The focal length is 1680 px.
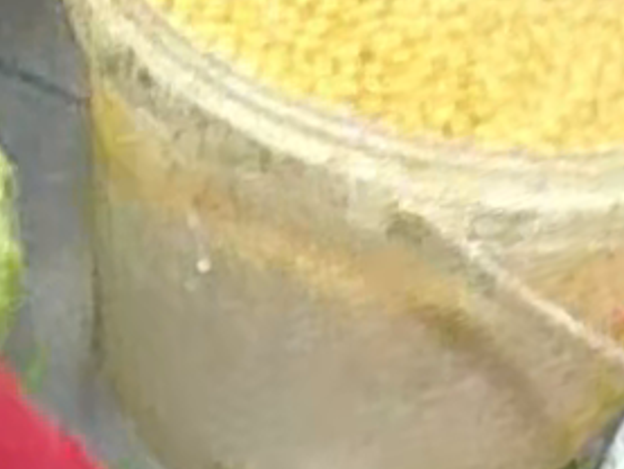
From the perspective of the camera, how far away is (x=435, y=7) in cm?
56.7

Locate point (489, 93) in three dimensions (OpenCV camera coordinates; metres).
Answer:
(0.057, -0.045, 0.544)

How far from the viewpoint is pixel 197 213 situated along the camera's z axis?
47.3 centimetres

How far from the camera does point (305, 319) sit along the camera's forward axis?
0.48m

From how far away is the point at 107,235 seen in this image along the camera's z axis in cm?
53.8

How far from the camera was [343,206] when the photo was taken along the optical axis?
434mm

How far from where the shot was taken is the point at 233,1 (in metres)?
0.56

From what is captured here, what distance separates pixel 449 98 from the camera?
21.15 inches

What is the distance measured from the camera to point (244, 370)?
20.08 inches

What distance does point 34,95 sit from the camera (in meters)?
0.73

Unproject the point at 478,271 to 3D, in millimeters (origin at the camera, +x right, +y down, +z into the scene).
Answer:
(44, 10, 449)

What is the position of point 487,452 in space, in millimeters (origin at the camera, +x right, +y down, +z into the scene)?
(53, 66, 517)

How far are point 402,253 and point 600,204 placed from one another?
0.173 feet

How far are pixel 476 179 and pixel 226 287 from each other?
96 mm

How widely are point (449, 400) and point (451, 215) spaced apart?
0.09 metres

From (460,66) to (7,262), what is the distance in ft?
0.52
